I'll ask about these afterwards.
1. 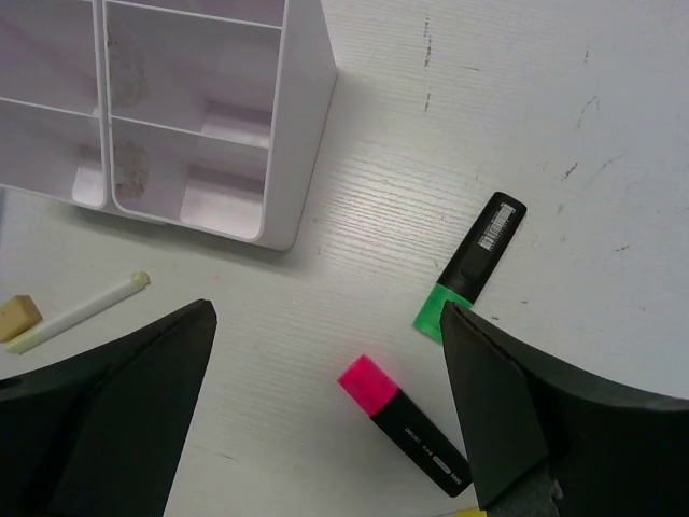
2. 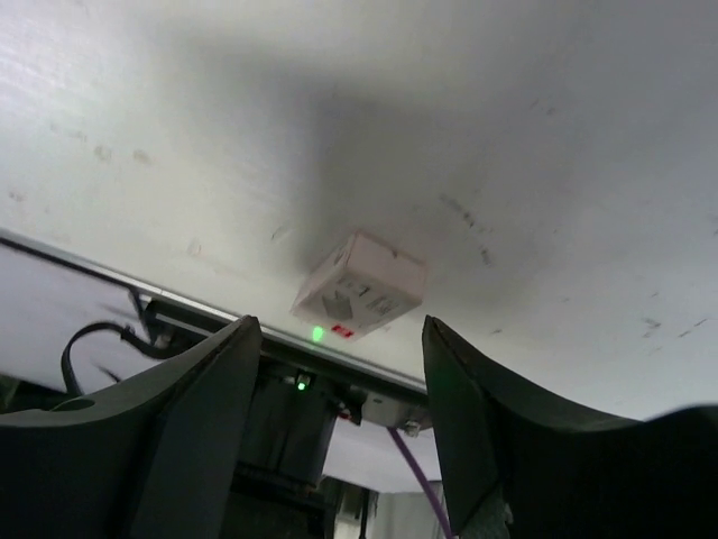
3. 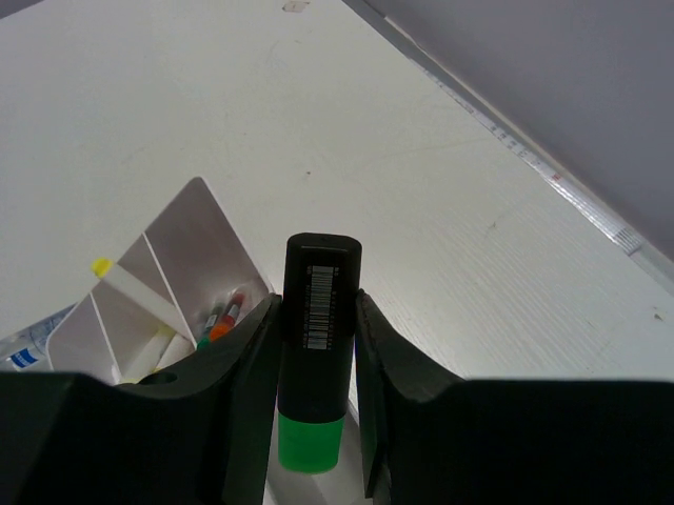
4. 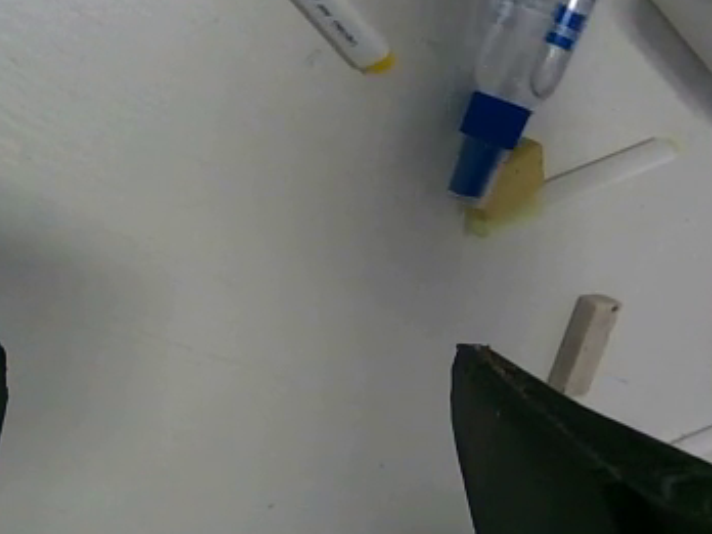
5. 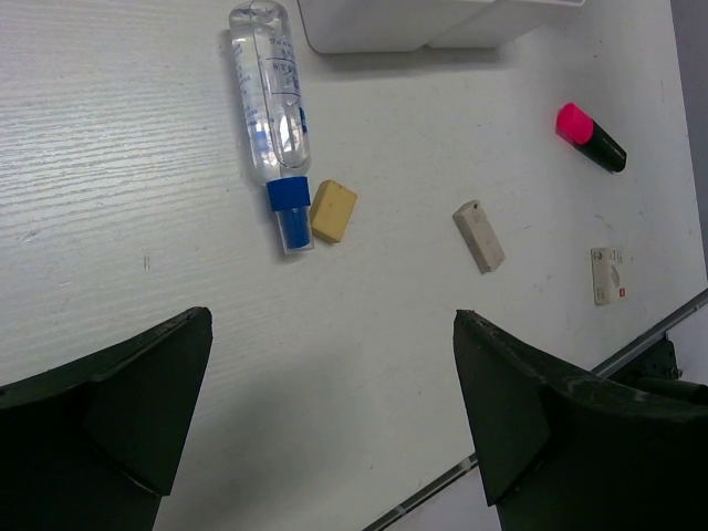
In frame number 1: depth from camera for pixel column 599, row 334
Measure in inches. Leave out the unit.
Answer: 10.6
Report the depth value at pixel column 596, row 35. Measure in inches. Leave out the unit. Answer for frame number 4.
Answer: 13.7
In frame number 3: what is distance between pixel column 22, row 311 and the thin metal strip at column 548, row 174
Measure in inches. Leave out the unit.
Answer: 19.1
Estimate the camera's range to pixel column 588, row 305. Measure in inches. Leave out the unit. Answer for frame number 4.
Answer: 16.4
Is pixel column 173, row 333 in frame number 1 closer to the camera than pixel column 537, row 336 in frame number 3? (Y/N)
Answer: Y
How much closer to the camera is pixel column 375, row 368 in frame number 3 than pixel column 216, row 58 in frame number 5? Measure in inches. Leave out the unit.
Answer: 6.0
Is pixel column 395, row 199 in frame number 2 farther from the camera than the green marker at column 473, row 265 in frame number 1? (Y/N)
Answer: N
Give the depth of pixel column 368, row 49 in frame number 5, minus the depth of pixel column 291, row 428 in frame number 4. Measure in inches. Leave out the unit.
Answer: -2.1
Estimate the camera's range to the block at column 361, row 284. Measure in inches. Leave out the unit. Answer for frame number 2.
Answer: 5.8
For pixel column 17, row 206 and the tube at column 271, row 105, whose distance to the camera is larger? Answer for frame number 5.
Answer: tube at column 271, row 105
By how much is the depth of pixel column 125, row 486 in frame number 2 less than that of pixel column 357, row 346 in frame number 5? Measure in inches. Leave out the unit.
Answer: 8.6
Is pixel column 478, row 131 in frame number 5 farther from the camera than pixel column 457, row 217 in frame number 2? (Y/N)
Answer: Y
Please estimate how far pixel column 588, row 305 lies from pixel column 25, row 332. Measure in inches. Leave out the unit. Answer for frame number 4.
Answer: 10.9
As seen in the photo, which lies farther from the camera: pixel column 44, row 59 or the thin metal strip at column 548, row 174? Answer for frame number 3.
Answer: pixel column 44, row 59
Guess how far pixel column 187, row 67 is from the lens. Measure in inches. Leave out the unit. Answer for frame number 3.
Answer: 19.1
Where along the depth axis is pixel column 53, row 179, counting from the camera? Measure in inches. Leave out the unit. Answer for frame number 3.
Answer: 16.9
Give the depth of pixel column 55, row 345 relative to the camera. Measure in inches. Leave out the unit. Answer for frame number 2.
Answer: 16.4
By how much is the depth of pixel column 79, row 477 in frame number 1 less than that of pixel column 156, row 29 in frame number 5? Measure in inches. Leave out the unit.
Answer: 5.7
